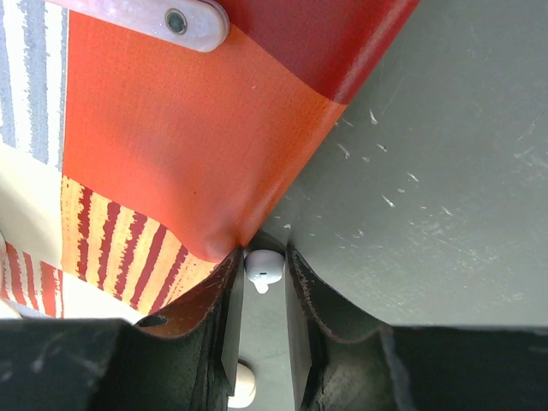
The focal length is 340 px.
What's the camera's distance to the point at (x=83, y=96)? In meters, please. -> Estimated at 0.114 meters.
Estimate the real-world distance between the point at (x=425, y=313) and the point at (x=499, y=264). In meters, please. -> I get 0.044 meters.
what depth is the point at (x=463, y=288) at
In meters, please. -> 0.139 meters.
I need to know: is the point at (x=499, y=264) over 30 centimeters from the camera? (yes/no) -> No
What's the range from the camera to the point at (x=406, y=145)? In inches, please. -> About 4.0 inches.
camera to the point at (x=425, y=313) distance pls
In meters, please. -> That's 0.155 meters.
